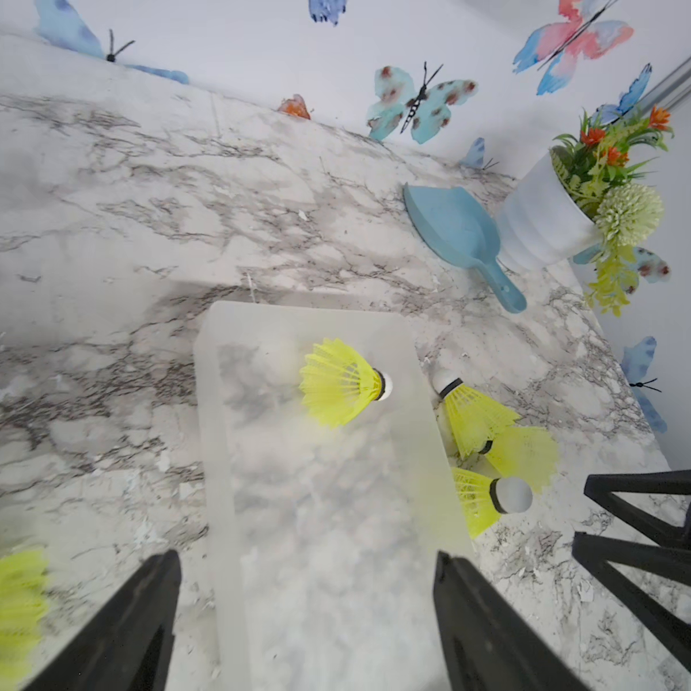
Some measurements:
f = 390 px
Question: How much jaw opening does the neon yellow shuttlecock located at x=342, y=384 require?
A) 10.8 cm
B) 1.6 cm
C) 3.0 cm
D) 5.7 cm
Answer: D) 5.7 cm

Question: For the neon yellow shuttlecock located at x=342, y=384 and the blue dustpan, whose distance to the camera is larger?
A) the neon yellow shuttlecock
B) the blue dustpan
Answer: B) the blue dustpan

